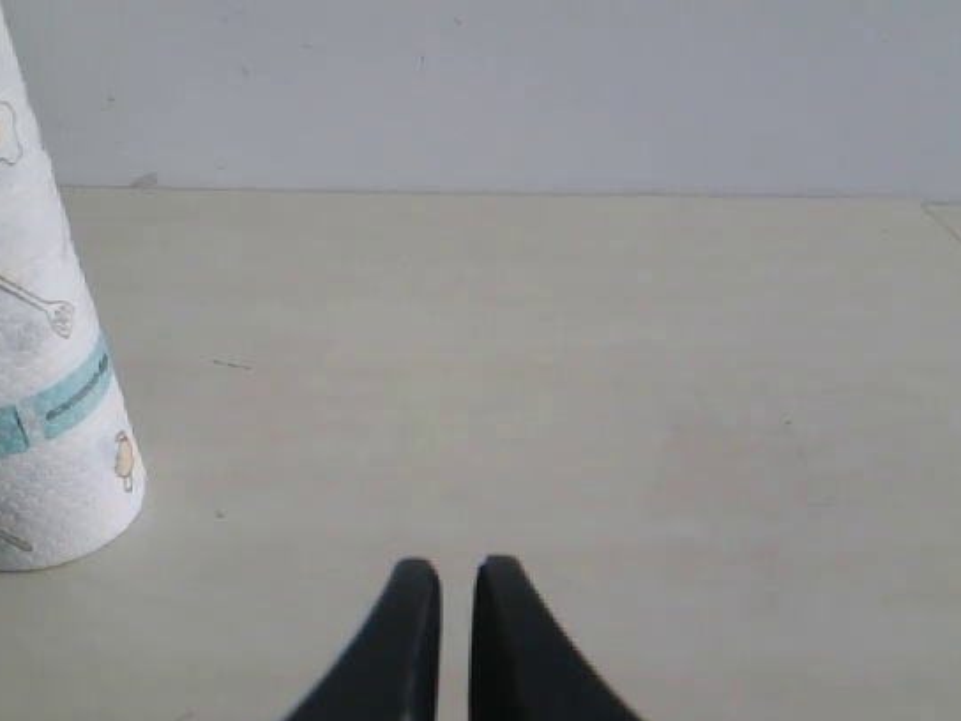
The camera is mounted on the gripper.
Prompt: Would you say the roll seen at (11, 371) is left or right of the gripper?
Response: Left.

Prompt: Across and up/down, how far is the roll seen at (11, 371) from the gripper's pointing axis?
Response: Left by 156 mm / down by 30 mm.

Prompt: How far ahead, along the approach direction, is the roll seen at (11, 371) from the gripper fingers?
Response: 189 mm.

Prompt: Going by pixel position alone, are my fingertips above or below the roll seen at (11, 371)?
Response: Below.

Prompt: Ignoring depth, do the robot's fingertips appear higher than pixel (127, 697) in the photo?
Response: Yes.

